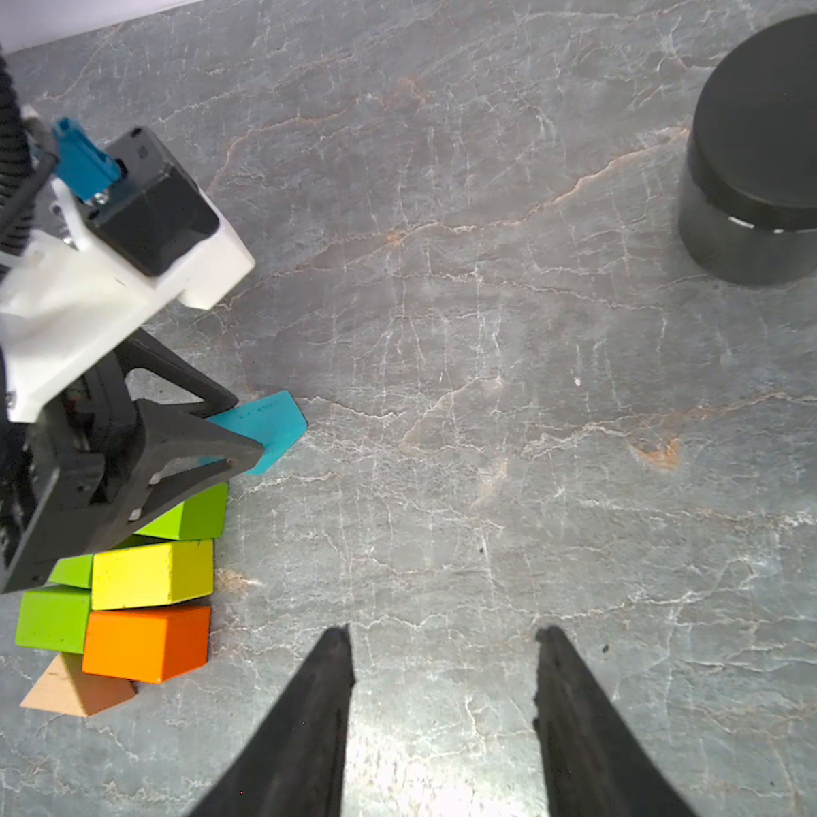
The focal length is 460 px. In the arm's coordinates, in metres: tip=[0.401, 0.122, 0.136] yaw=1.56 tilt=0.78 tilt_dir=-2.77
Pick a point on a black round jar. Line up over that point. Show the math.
Black round jar: at (800, 148)
Spot straight below the gripper: (533, 585)
Error right in the picture: about 0.103 m
Error up in the picture: about 0.140 m
Picture right, in the arm's axes = (cos(yaw), sin(yaw)) = (cos(1.56), sin(1.56)) = (0.011, 1.000)
Picture up, in the arm's axes = (-sin(yaw), cos(yaw)) = (-1.000, 0.011)
Move = error right * picture right + error up * picture up = 0.103 * (0.011, 1.000) + 0.140 * (-1.000, 0.011) = (-0.139, 0.105) m
New position = tip + move = (0.401, 0.122) + (-0.139, 0.105) = (0.262, 0.227) m
Length of the move = sqrt((-0.139)^2 + 0.105^2) = 0.174 m
Lined up before the move (within 0.02 m)? 0.174 >= 0.02, so no
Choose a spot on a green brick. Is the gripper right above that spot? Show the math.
Green brick: at (194, 515)
Spot straight below the gripper: (533, 585)
Error right in the picture: about -0.183 m
Error up in the picture: about 0.027 m
Picture right, in the arm's axes = (cos(yaw), sin(yaw)) = (cos(1.56), sin(1.56)) = (0.011, 1.000)
Picture up, in the arm's axes = (-sin(yaw), cos(yaw)) = (-1.000, 0.011)
Move = error right * picture right + error up * picture up = -0.183 * (0.011, 1.000) + 0.027 * (-1.000, 0.011) = (-0.029, -0.183) m
New position = tip + move = (0.401, 0.122) + (-0.029, -0.183) = (0.372, -0.061) m
Length of the move = sqrt((-0.029)^2 + (-0.183)^2) = 0.185 m
Lined up (within 0.02 m)? 0.185 >= 0.02, so no
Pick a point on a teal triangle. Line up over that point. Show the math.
Teal triangle: at (272, 423)
Spot straight below the gripper: (533, 585)
Error right in the picture: about -0.134 m
Error up in the picture: about 0.074 m
Picture right, in the arm's axes = (cos(yaw), sin(yaw)) = (cos(1.56), sin(1.56)) = (0.011, 1.000)
Picture up, in the arm's axes = (-sin(yaw), cos(yaw)) = (-1.000, 0.011)
Move = error right * picture right + error up * picture up = -0.134 * (0.011, 1.000) + 0.074 * (-1.000, 0.011) = (-0.075, -0.133) m
New position = tip + move = (0.401, 0.122) + (-0.075, -0.133) = (0.326, -0.011) m
Length of the move = sqrt((-0.075)^2 + (-0.133)^2) = 0.153 m
Lined up before the move (within 0.02 m)? 0.153 >= 0.02, so no
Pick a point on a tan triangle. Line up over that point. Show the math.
Tan triangle: at (71, 689)
Spot straight below the gripper: (533, 585)
Error right in the picture: about -0.248 m
Error up in the picture: about -0.060 m
Picture right, in the arm's axes = (cos(yaw), sin(yaw)) = (cos(1.56), sin(1.56)) = (0.011, 1.000)
Picture up, in the arm's axes = (-sin(yaw), cos(yaw)) = (-1.000, 0.011)
Move = error right * picture right + error up * picture up = -0.248 * (0.011, 1.000) + (-0.060) * (-1.000, 0.011) = (0.057, -0.249) m
New position = tip + move = (0.401, 0.122) + (0.057, -0.249) = (0.458, -0.127) m
Length of the move = sqrt(0.057^2 + (-0.249)^2) = 0.255 m
Lined up before the move (within 0.02 m)? 0.255 >= 0.02, so no
